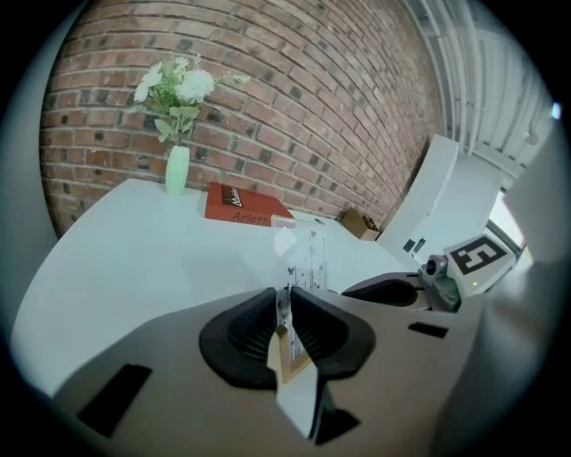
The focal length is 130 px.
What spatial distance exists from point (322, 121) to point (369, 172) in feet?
1.499

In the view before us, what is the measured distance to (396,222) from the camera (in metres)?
0.983

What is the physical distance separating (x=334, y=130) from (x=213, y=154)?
1.485 feet

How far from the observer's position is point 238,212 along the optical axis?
30.5 cm

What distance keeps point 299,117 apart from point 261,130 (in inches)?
5.48

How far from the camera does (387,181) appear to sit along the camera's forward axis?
2.693 ft

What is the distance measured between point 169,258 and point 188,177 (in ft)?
0.960

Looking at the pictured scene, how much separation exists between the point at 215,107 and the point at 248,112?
0.308ft

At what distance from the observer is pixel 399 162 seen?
76.5 cm

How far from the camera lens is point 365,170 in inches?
25.62

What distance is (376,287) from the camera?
0.471ft

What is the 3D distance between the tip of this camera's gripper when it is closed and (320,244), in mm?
55

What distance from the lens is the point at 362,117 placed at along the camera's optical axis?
17.86 inches

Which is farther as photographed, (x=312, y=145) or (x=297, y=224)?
(x=312, y=145)

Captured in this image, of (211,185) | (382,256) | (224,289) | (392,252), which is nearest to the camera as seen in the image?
(224,289)

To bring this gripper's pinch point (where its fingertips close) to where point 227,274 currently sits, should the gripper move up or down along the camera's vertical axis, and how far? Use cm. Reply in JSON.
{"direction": "down", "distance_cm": 2.0}

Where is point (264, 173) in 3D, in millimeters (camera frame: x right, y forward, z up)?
(-65, 446, 181)

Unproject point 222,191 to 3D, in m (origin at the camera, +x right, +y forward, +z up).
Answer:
(-0.169, 0.350, 0.096)

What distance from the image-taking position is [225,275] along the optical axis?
18.5 centimetres

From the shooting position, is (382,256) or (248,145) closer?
(248,145)

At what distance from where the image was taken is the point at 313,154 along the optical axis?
1.576ft

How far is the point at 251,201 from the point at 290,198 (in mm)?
219

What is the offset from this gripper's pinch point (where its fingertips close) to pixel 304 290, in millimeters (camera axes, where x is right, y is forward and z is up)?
(8, -15, 4)

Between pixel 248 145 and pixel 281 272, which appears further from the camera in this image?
pixel 248 145

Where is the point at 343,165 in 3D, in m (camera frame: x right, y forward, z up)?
(0.279, 0.569, 0.282)

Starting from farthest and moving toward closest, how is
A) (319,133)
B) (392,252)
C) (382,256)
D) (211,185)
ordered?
(392,252), (382,256), (319,133), (211,185)

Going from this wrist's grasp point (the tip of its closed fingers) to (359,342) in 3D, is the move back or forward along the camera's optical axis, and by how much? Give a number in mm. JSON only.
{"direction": "back", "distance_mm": 71}
